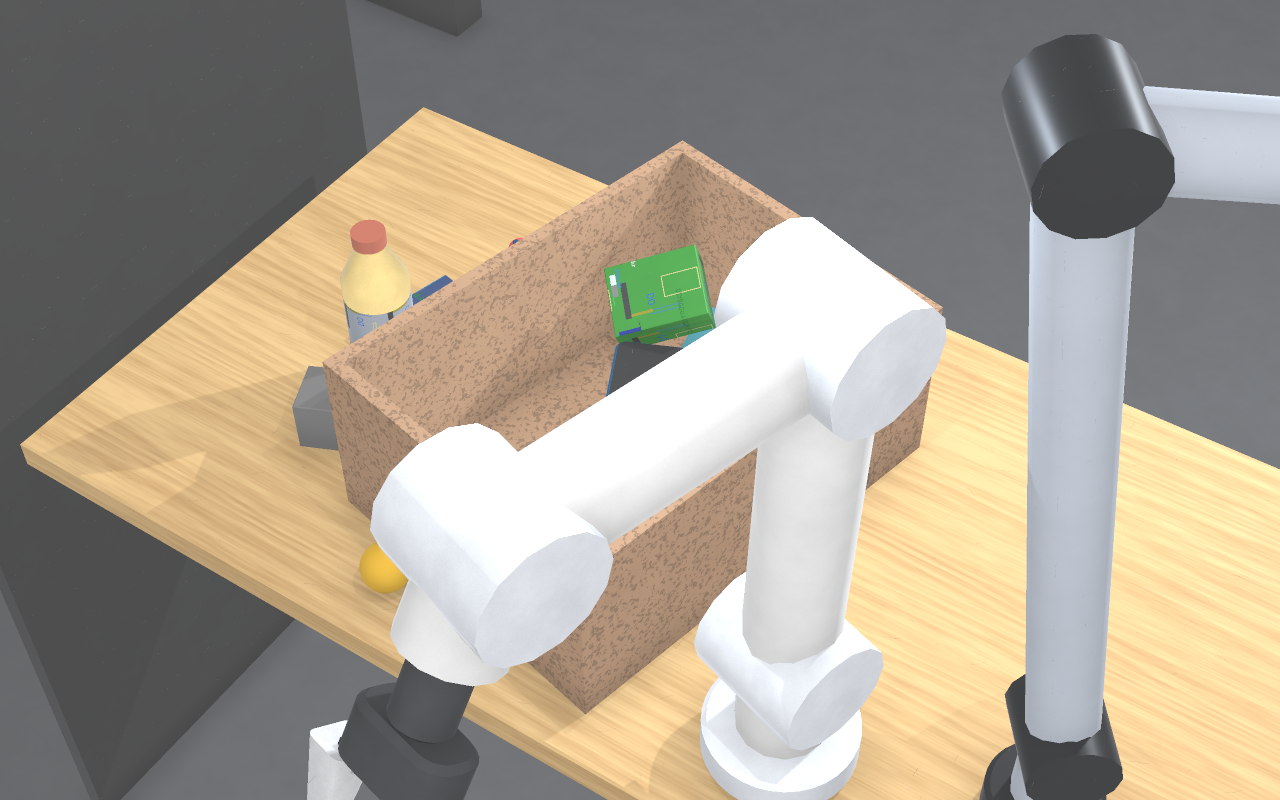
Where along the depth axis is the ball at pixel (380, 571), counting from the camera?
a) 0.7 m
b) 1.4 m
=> b) 1.4 m
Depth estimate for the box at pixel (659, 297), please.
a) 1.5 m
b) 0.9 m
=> a) 1.5 m
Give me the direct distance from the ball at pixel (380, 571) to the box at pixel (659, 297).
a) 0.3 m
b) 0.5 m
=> a) 0.3 m
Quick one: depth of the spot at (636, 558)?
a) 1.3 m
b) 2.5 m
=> a) 1.3 m
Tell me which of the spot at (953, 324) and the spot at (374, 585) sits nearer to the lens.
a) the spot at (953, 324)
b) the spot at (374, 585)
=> b) the spot at (374, 585)
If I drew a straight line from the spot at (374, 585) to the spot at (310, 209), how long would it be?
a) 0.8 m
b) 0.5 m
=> b) 0.5 m
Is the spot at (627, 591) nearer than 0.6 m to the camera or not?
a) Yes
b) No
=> b) No
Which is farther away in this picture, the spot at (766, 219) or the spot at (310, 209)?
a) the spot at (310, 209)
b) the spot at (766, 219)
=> a) the spot at (310, 209)
